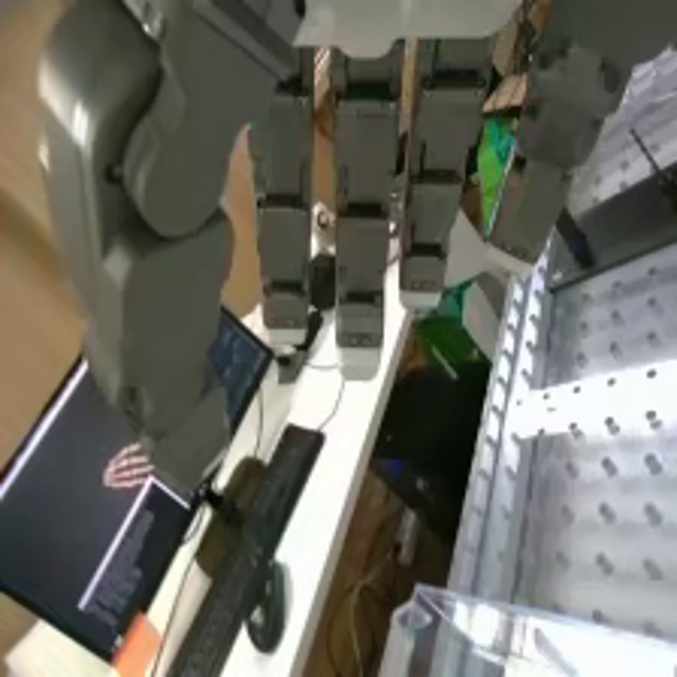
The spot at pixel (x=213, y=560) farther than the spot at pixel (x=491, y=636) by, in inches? around 23.4 inches
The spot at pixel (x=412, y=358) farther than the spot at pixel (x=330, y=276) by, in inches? around 42.1 inches
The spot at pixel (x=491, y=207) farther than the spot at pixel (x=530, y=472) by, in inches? around 67.0 inches
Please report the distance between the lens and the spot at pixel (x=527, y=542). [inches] around 11.6 inches
